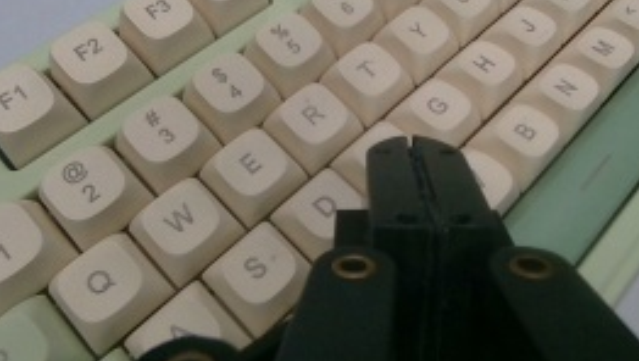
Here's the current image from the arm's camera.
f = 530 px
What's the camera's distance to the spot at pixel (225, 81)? 125 mm or so.
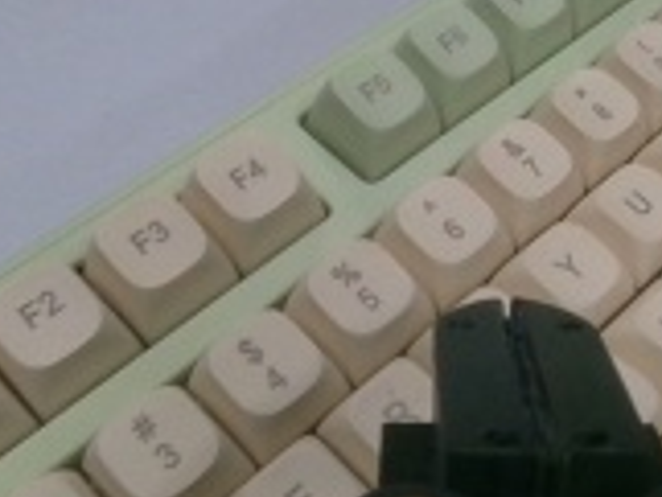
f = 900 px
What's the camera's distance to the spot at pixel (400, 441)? 87 mm or so.
